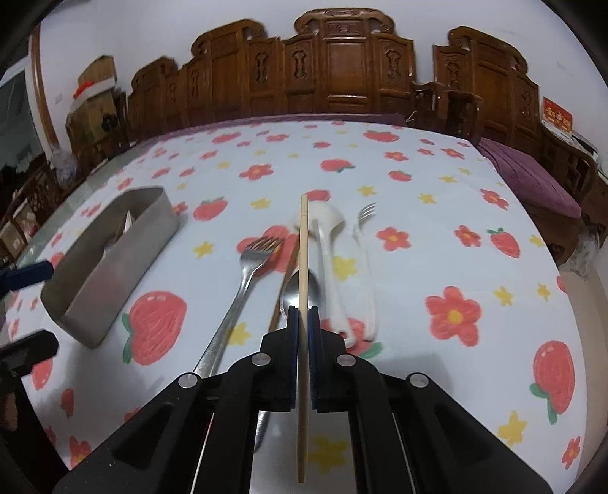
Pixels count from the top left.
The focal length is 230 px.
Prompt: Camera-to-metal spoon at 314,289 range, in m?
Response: 0.189

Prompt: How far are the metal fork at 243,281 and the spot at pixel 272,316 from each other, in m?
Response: 0.040

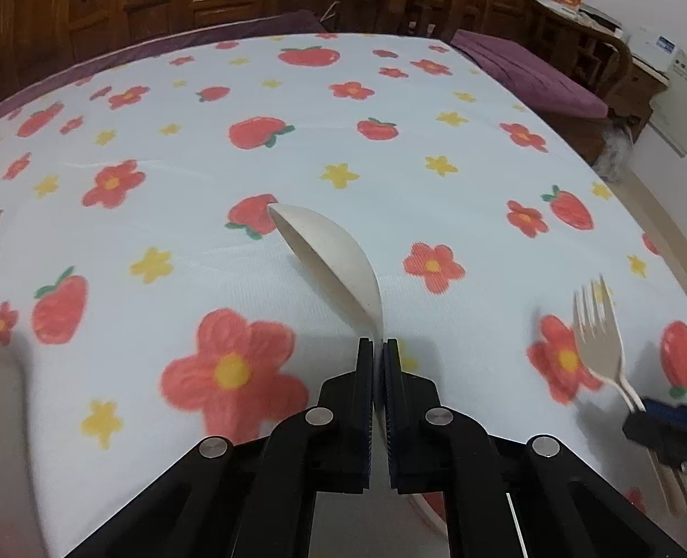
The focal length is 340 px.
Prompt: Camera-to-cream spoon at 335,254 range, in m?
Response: 0.122

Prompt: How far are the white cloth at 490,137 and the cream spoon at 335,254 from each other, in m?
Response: 0.252

